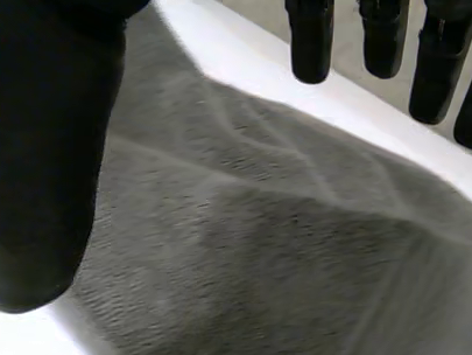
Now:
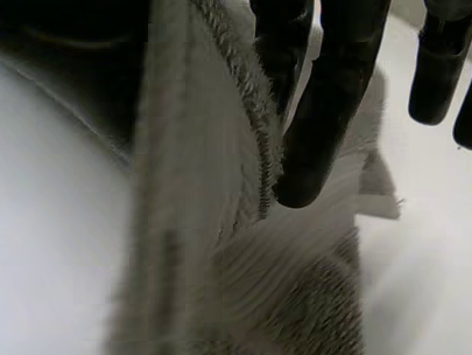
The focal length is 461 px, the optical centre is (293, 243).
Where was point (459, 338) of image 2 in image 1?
out of view
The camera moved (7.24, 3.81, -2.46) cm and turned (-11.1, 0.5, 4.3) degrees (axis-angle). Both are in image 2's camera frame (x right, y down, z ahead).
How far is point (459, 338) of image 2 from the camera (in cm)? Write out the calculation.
Same point in image 1: out of view, so can't triangulate
Depth by eye ~ 25.7 cm
